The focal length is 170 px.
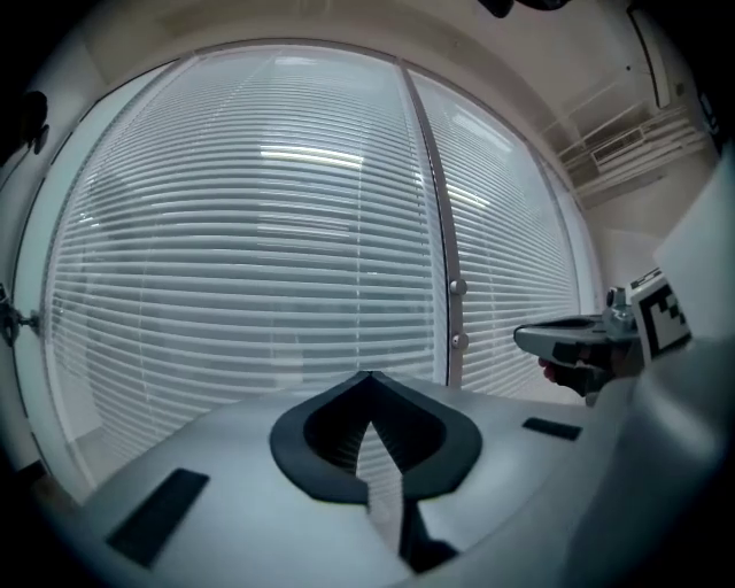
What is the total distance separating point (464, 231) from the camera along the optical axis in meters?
0.381

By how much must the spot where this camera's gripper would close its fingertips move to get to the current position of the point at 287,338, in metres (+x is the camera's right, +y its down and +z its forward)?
(-0.129, 0.014, 0.127)

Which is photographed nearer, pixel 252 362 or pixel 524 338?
pixel 524 338

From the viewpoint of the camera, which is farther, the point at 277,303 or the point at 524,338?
the point at 277,303

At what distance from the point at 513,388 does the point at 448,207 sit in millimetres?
562

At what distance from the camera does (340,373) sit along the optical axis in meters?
0.255

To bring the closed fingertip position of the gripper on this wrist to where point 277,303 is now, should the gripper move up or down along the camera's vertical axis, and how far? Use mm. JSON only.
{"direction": "up", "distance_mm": 37}

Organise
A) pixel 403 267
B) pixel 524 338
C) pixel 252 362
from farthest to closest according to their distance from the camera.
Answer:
1. pixel 403 267
2. pixel 252 362
3. pixel 524 338

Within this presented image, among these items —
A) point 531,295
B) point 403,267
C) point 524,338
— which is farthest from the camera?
point 531,295

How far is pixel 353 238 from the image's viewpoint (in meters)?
0.287

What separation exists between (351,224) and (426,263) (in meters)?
0.162

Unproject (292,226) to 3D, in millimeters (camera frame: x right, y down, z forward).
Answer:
(-124, -106, 255)

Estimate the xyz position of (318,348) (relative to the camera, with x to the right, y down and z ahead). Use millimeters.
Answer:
(-77, 85, 250)

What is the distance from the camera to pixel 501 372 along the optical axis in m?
0.381

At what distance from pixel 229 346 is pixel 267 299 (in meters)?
0.092

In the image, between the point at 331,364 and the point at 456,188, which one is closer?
the point at 331,364

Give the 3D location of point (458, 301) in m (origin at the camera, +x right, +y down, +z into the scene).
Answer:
(0.187, 0.018, 0.338)

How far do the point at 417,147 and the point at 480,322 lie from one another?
18.80 inches

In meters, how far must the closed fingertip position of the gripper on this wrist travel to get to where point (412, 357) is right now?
0.214

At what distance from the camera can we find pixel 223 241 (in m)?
0.215

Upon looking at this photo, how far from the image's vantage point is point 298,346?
24.1 centimetres

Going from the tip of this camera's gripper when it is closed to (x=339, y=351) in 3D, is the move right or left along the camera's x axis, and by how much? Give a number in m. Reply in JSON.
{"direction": "left", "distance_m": 0.055}

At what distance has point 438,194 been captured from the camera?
364 millimetres

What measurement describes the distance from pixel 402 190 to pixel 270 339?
0.377 m

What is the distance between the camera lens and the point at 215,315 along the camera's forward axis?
20.4 cm

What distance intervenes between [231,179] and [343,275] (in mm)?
267

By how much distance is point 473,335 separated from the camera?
13.89 inches
